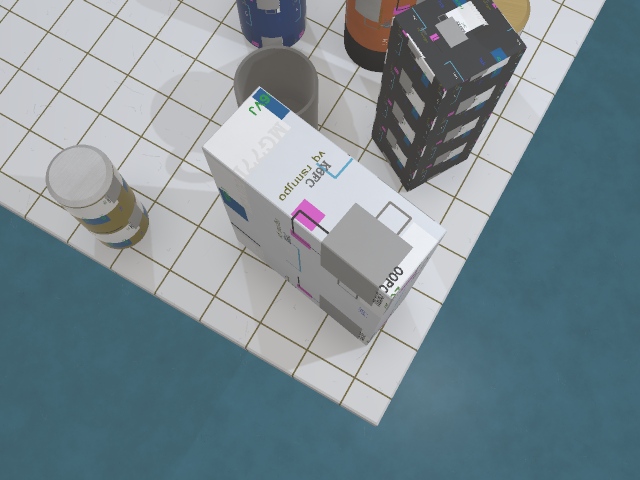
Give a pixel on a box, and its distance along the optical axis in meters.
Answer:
(319,215), 0.449 meters

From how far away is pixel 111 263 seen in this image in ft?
2.203

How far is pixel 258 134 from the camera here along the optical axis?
465 millimetres

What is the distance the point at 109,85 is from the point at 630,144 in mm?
1173

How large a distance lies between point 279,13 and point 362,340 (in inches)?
12.46

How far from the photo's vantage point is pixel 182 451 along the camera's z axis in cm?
132.3

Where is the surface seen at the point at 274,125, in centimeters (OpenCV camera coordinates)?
(-3.0, -7.6, 46.6)

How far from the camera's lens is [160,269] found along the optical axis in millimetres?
670

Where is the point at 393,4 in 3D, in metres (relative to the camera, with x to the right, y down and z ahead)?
(0.064, -0.206, 0.615)

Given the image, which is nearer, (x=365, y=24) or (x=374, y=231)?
(x=374, y=231)

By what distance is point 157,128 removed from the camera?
2.329 feet

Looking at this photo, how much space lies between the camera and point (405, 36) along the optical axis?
1.657 feet

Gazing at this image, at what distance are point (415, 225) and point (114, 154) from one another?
375 millimetres

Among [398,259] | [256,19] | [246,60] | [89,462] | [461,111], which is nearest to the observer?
[398,259]

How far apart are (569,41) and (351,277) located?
434 mm

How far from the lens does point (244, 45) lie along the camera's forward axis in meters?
0.736

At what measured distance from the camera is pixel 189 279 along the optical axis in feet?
2.190
